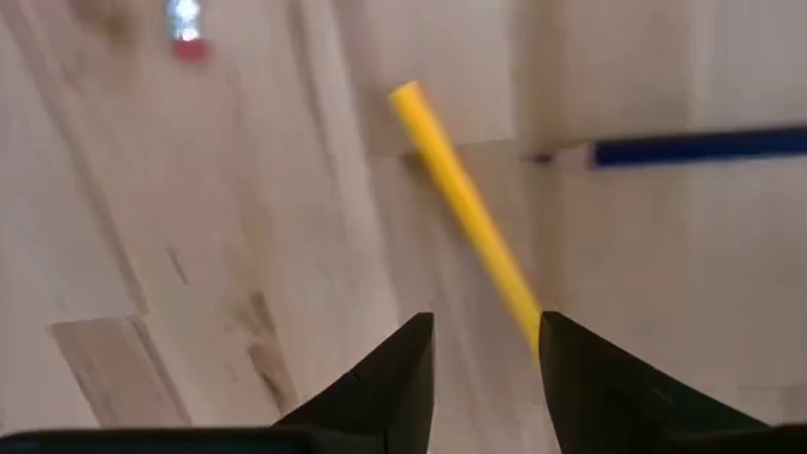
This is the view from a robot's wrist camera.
Input: lateral offset of the thin yellow wooden pencil at (419, 120) from the gripper fingers? Answer in cm.
Output: Left 1.9 cm.
Input: In the wrist cam view, is the thin yellow wooden pencil at (419, 120) up or down from where the gripper points, and by how much? Answer in cm.
Output: Up 4.5 cm.
